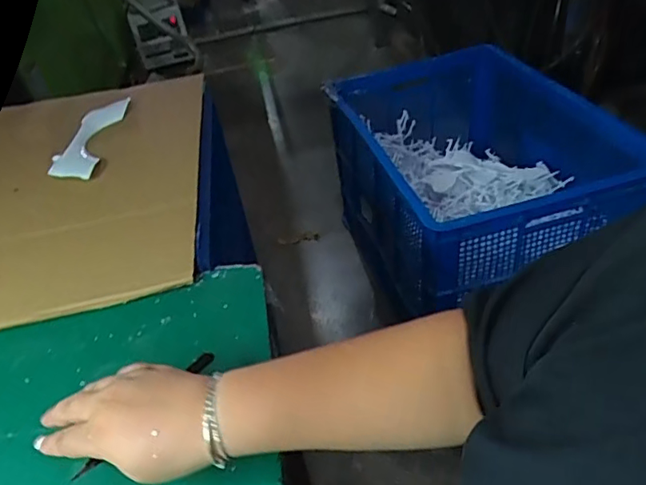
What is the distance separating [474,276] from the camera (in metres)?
1.139

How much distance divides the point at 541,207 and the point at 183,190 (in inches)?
28.41

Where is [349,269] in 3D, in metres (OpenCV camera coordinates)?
(0.084, 0.084, 1.684)

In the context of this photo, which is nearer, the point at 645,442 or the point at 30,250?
the point at 645,442

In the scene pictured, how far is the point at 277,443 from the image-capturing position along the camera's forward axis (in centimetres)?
37.6

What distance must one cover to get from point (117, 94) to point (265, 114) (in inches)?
76.01

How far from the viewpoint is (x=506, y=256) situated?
1137 mm

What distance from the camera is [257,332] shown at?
1.742 feet

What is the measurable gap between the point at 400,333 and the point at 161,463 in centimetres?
19.2

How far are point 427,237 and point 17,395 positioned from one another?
2.513 feet

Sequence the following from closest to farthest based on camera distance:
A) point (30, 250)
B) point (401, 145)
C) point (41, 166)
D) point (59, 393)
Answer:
point (59, 393) → point (30, 250) → point (41, 166) → point (401, 145)

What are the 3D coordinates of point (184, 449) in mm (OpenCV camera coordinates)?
(-96, 143, 370)

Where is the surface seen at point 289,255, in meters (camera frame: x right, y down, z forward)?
(-0.107, 0.042, 1.685)

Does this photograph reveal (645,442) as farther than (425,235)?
No

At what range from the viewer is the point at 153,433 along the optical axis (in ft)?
1.213

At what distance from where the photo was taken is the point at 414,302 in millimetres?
1263

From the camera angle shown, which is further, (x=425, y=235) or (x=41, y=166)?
(x=425, y=235)

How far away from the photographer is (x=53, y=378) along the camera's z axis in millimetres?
522

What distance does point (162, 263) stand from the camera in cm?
62.0

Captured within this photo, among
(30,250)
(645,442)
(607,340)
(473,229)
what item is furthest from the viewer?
(473,229)

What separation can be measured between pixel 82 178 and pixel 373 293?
0.972m

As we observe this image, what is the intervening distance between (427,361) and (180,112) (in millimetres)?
694

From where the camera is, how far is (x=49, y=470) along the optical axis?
446mm
